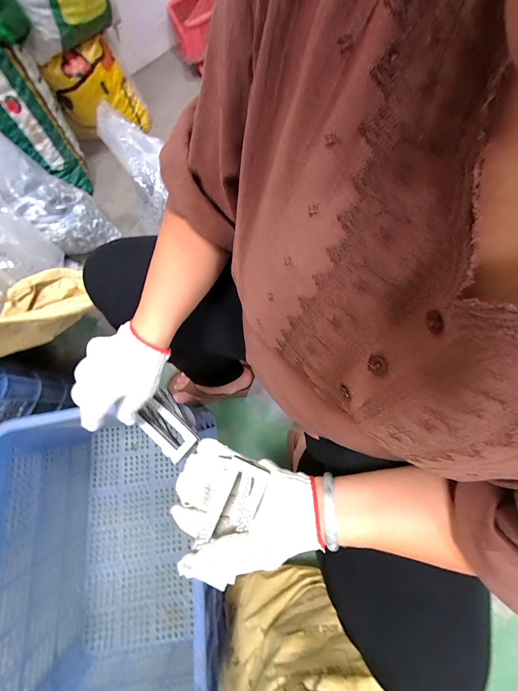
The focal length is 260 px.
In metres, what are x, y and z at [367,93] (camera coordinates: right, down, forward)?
(0.052, -0.121, 0.124)

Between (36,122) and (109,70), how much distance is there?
1.104 feet

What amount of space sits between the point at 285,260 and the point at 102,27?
1172 mm

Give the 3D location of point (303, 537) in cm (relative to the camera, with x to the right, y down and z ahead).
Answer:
(4.2, 18.2, 24.3)

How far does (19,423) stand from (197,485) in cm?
36.6

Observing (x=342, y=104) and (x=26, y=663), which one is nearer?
(x=342, y=104)

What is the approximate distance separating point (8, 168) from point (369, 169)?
0.930 m

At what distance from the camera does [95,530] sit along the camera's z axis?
0.629m

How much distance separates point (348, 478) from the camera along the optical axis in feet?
0.878

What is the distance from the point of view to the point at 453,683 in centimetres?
24.9

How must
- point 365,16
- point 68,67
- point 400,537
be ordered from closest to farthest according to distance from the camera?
1. point 365,16
2. point 400,537
3. point 68,67

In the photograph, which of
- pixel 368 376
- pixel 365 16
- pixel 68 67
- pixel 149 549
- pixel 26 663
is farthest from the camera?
pixel 68 67

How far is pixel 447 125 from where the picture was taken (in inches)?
4.36

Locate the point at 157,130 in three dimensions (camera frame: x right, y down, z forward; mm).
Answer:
(-407, -862, 1027)

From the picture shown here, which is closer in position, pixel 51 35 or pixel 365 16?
pixel 365 16

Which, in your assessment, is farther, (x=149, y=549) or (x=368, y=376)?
(x=149, y=549)

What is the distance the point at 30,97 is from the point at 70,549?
3.562 ft

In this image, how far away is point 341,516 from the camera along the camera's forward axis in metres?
0.244

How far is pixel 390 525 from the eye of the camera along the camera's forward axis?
0.778ft

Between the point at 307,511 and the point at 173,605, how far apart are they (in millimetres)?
619

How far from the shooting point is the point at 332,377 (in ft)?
0.647

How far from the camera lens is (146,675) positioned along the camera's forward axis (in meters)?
0.512

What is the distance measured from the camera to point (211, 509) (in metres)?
0.265
